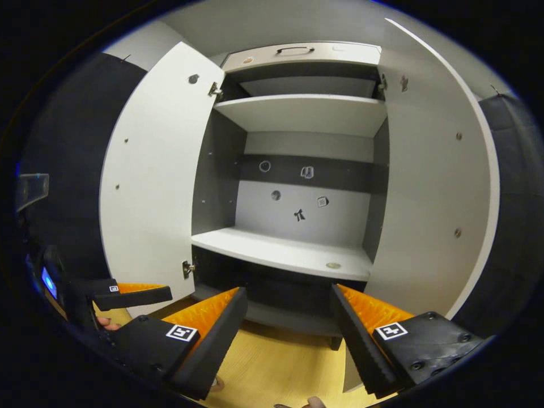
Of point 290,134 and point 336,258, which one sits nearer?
point 336,258

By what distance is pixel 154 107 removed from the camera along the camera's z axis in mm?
272

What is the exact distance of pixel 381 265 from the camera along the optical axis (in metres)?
0.279

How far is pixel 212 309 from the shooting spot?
0.102 metres

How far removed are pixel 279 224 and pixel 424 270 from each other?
1.619ft

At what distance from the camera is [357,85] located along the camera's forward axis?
1.360ft

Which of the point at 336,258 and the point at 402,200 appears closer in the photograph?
the point at 402,200

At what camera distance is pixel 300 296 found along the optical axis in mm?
530

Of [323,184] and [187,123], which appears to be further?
[323,184]

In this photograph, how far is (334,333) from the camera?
35.5 cm

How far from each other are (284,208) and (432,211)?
0.482m

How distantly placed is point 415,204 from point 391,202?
0.091 metres

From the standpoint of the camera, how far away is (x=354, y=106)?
345 millimetres

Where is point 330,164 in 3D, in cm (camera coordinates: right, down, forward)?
(18.7, -14.5, 54.7)

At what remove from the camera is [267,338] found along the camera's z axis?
447 mm

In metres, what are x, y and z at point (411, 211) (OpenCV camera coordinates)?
(0.195, 0.010, 0.200)

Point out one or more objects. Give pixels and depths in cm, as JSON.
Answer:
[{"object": "open cabinet", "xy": [295, 170], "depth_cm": 58.8}]

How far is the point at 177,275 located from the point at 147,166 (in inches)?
12.39
